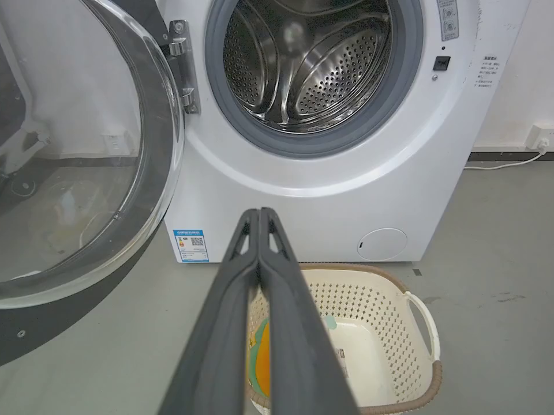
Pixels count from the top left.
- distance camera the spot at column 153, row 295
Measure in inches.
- 25.8 in.
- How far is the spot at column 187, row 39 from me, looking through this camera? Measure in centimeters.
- 40.8 cm.
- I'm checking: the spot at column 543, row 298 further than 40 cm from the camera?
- Yes.
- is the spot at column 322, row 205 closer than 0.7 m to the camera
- Yes.
